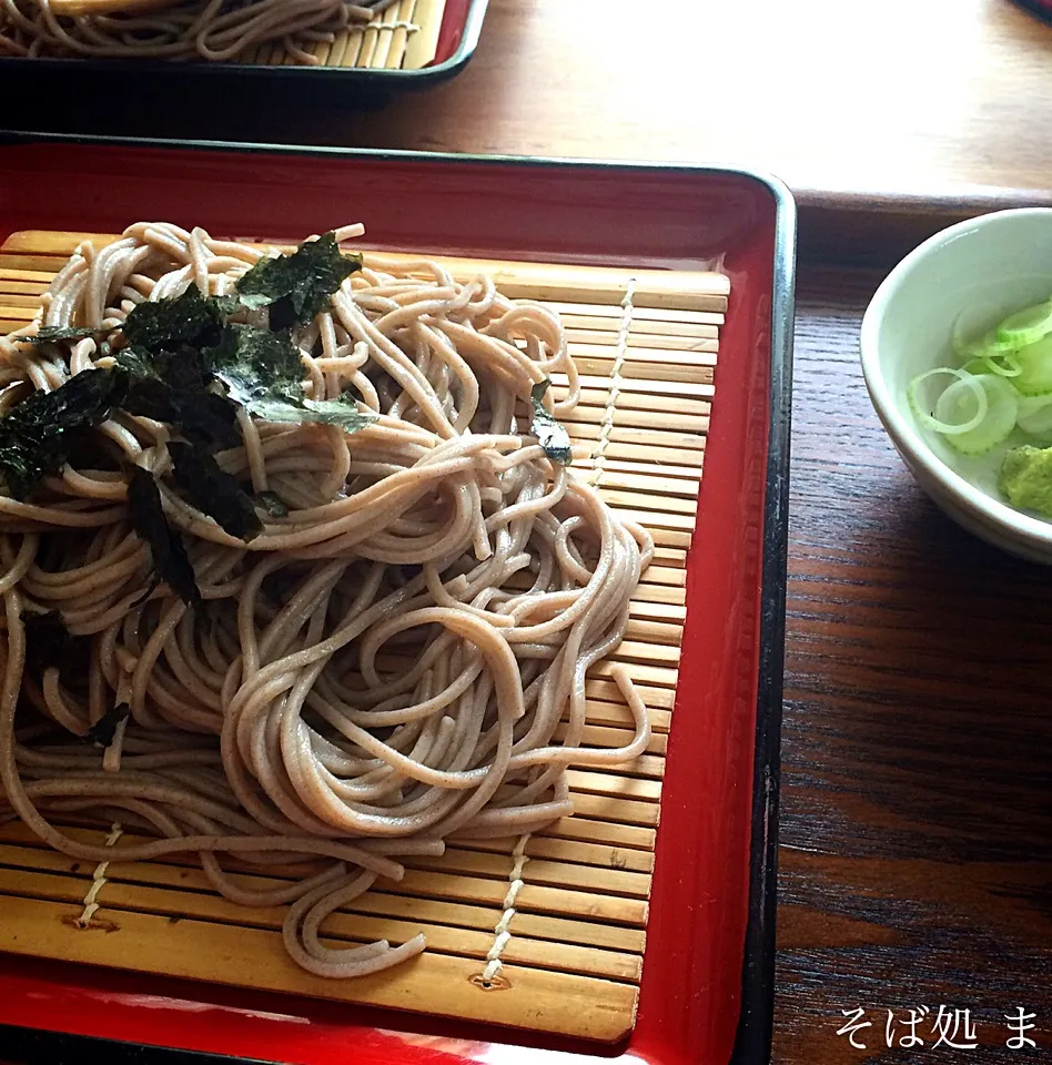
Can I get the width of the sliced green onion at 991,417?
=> Around 0.021 metres, I'd say.
